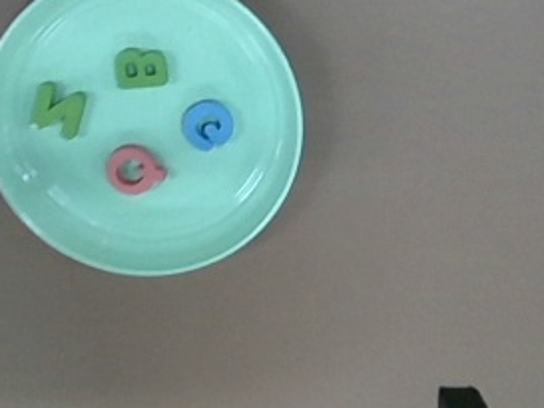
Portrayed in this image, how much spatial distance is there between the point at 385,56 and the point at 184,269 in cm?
18.8

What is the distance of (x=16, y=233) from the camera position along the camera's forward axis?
0.525 meters

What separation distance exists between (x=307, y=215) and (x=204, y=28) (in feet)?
0.468

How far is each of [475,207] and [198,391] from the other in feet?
0.777

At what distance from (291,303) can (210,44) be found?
19.0cm

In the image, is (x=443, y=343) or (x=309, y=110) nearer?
(x=309, y=110)

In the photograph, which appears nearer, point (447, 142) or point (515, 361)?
point (447, 142)

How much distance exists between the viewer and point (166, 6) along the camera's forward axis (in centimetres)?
46.3

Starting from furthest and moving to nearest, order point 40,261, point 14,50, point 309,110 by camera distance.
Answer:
point 40,261 → point 309,110 → point 14,50

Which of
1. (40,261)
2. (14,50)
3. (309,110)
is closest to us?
(14,50)

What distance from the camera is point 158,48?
474mm

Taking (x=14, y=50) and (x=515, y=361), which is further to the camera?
(x=515, y=361)

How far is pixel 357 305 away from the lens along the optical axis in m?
0.546

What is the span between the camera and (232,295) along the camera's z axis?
54.3cm

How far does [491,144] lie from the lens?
500 mm

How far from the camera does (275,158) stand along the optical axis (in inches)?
19.29

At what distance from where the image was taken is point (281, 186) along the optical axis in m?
0.487

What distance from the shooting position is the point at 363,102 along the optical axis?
49.0 centimetres

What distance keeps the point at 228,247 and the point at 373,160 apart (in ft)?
0.361

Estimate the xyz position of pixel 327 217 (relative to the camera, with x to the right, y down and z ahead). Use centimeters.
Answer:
(3.7, 0.8, 52.0)

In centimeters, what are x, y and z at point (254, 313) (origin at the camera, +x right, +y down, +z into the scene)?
(-1.3, 7.5, 54.8)

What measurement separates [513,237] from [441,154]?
0.259 ft

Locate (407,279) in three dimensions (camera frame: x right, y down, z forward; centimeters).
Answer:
(9.2, 5.1, 53.8)
